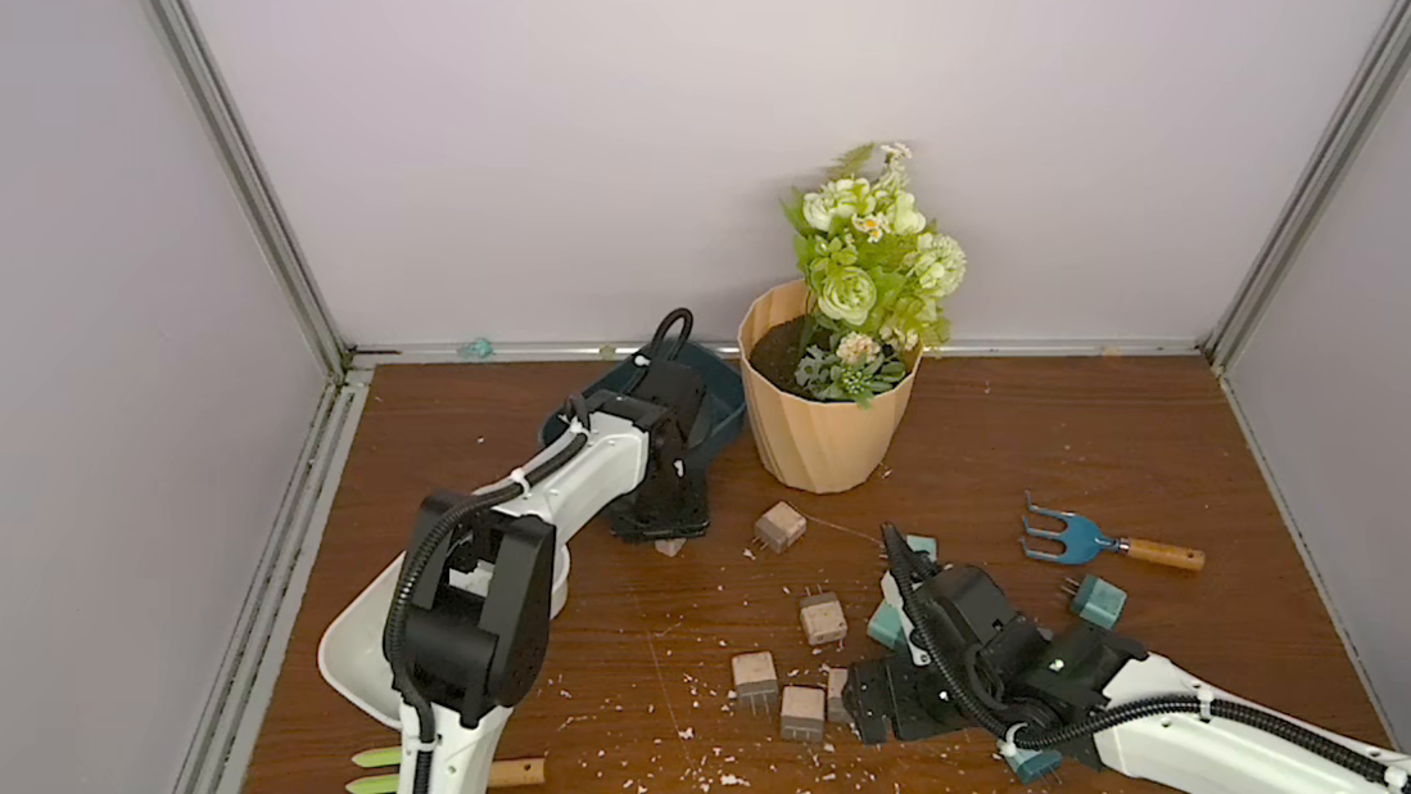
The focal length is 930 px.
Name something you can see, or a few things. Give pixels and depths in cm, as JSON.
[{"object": "blue garden rake wooden handle", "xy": [1084, 540], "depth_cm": 104.7}, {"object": "peach ribbed flower pot", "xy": [815, 443], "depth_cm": 99.1}, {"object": "artificial green flower plant", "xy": [881, 276], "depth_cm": 92.1}, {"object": "dark teal storage box", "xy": [720, 383], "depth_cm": 112.7}, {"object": "green garden fork wooden handle", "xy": [505, 774], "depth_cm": 86.5}]
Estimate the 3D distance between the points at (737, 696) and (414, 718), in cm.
37.7
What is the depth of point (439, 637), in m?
0.60
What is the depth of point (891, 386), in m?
0.96
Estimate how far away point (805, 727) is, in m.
0.88
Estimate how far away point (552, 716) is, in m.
0.92
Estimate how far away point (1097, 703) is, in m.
0.57
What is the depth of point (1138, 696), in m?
0.56
